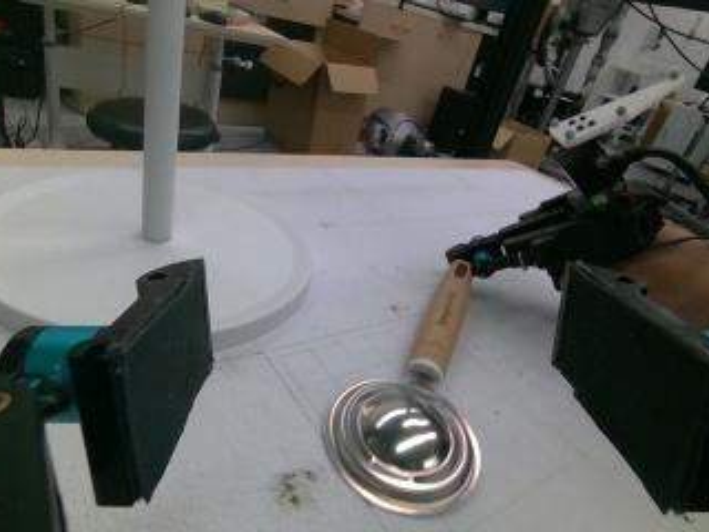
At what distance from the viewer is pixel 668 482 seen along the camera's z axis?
72 millimetres

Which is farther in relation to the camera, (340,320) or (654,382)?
(340,320)

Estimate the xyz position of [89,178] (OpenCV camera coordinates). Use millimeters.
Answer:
(-203, -67, 359)

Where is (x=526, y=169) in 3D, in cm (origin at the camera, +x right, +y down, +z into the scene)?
(27.7, -15.6, 78.6)

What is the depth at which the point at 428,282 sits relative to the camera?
37.3 cm

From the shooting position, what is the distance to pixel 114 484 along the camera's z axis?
0.219 ft

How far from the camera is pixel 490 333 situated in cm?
33.3

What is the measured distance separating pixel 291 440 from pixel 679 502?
0.17 metres

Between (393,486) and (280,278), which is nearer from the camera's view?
(393,486)

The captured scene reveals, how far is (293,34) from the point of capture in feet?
8.87

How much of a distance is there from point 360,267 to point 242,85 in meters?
2.56

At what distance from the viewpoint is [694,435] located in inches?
2.65

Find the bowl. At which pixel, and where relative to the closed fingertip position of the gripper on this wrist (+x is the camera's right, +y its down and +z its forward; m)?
[404,442], offset (0.018, 0.077, 0.117)

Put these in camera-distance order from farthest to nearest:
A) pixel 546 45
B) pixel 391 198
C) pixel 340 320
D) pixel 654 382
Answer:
pixel 546 45 > pixel 391 198 > pixel 340 320 > pixel 654 382

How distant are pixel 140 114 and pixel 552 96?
308.9 centimetres

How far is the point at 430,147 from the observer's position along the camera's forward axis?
2737 millimetres

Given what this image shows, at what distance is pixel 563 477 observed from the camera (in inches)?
9.35

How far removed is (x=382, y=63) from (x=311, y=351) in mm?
2898
